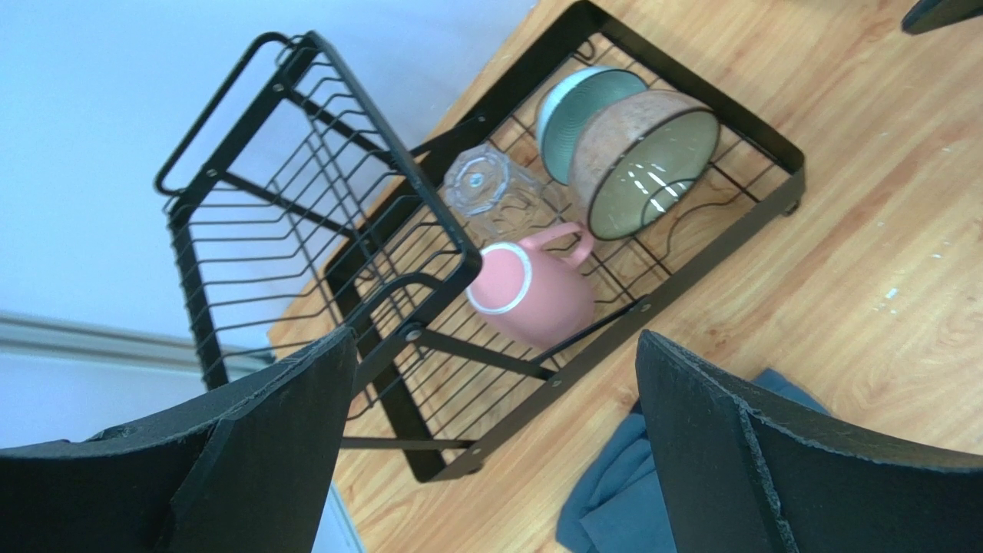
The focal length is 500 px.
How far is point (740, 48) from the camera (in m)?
0.463
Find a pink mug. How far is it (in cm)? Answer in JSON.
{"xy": [533, 288], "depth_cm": 36.8}
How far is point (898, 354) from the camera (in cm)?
34.9
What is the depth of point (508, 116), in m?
0.549
